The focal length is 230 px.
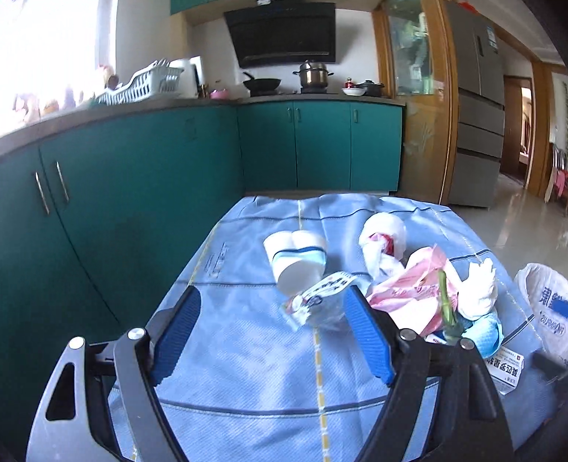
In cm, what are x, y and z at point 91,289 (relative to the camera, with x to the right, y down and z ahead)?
(-46.8, 14.5, 39.1)

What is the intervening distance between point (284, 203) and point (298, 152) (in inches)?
50.96

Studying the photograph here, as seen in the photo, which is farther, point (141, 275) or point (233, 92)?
point (233, 92)

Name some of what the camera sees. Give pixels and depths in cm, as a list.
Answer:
- tablecloth [243, 380]: 16.9 cm

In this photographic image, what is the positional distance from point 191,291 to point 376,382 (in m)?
0.175

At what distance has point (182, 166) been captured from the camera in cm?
85.0

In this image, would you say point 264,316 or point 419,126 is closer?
point 264,316

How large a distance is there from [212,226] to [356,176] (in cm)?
115.2

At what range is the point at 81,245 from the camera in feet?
1.212

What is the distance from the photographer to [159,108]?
2.039 feet

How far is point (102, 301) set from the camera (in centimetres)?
42.8

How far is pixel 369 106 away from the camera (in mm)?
1397

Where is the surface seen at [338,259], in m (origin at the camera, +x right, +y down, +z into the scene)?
(0.077, 0.041, 0.316)

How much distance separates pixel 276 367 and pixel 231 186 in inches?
55.54

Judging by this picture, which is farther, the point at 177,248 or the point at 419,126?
the point at 419,126

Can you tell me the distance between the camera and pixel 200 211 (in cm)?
102.9

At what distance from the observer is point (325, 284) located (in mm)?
219

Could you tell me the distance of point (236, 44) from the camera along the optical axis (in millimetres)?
1441
